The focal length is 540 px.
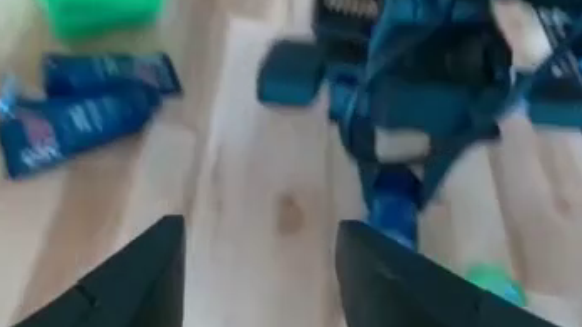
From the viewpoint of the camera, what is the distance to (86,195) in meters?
0.340

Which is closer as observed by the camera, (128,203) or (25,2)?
(128,203)

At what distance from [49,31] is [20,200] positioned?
165 mm

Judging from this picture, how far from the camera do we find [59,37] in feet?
1.345

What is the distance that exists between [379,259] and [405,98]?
20.4cm

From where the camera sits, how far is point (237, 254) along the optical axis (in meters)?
0.344

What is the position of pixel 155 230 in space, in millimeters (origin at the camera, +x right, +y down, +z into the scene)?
(-24, 12, 95)

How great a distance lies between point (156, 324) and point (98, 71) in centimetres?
34.2

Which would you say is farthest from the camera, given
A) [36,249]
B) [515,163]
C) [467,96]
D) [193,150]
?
[515,163]

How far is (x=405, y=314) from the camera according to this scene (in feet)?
0.259

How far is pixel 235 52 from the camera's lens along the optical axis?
460mm

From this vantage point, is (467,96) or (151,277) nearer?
(151,277)

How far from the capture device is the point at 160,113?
39.9 centimetres

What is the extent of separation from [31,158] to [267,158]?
16.4cm

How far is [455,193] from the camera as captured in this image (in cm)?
42.3

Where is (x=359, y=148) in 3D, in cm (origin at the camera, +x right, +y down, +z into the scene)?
(4.2, -1.0, 35.4)

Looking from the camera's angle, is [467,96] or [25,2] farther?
[25,2]

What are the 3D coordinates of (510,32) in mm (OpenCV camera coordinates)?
(218, -132, 579)

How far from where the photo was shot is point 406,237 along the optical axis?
36.0 cm

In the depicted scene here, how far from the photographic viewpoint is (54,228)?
32.0cm

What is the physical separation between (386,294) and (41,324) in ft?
0.161

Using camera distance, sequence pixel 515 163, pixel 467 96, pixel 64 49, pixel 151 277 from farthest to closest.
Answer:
1. pixel 515 163
2. pixel 64 49
3. pixel 467 96
4. pixel 151 277

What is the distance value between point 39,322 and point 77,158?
317 millimetres
